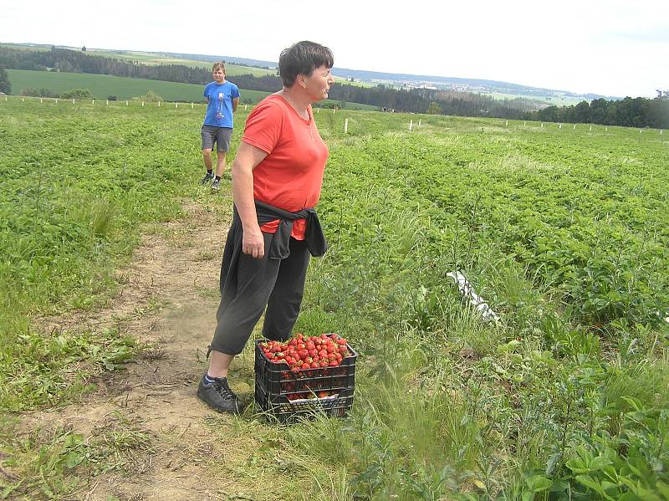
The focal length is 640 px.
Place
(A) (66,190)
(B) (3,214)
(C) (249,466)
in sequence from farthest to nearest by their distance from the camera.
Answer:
(A) (66,190) > (B) (3,214) > (C) (249,466)

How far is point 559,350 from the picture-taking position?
15.4 ft

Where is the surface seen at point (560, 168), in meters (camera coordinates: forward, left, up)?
(15.04, -5.29, 1.92)

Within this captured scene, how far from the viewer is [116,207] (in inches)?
329

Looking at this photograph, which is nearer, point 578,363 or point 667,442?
point 667,442

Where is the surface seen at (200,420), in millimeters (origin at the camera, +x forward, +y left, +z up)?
(3785, 790, -1000)

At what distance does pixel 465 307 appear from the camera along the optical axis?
5.38 meters

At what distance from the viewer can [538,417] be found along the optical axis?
3250mm

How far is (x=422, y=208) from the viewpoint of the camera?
30.3 feet

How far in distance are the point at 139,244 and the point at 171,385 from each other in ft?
12.1

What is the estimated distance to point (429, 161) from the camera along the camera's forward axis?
14.8 metres

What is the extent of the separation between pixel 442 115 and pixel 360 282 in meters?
57.2

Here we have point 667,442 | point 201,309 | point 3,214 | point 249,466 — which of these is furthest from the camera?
point 3,214

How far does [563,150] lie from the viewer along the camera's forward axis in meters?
21.7

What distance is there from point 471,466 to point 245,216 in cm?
181

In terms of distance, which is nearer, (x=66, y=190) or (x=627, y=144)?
(x=66, y=190)

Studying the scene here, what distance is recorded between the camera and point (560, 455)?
286cm

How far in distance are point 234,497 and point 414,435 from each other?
98 centimetres

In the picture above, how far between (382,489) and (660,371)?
2173mm

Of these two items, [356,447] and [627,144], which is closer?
[356,447]

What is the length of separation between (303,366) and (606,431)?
170cm

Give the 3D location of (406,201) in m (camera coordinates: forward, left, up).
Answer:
(9.47, -1.07, 0.71)

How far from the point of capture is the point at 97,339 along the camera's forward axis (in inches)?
190
